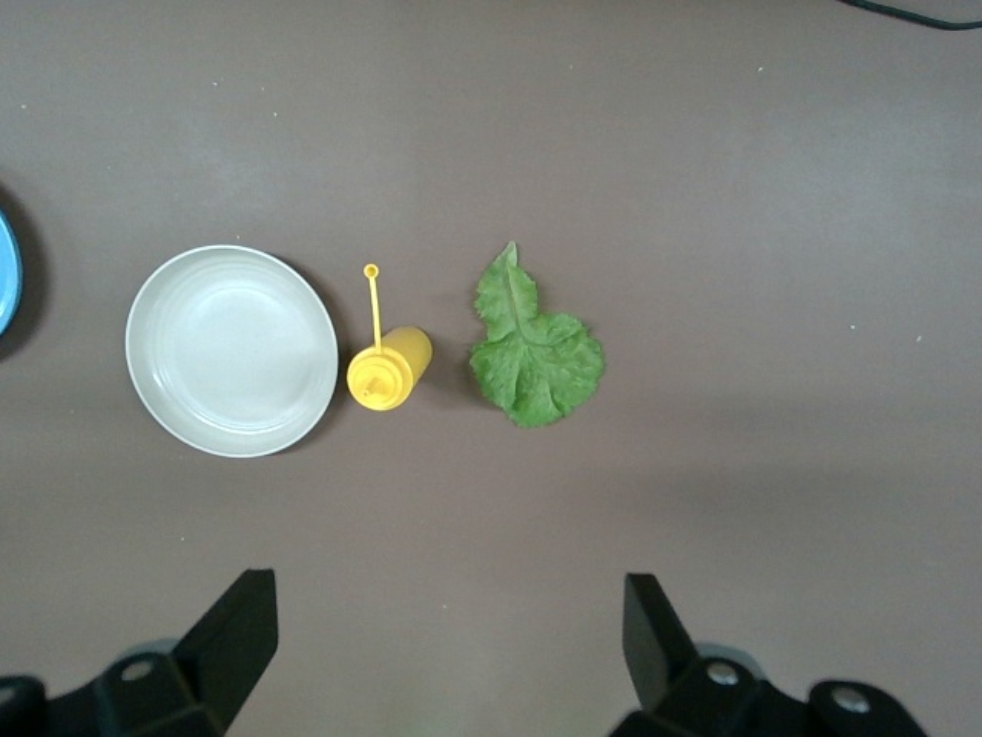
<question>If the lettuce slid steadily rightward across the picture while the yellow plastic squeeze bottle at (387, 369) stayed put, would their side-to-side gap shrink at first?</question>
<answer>No.</answer>
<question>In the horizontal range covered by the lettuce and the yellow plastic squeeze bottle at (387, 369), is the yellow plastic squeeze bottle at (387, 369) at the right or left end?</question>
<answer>Left.</answer>
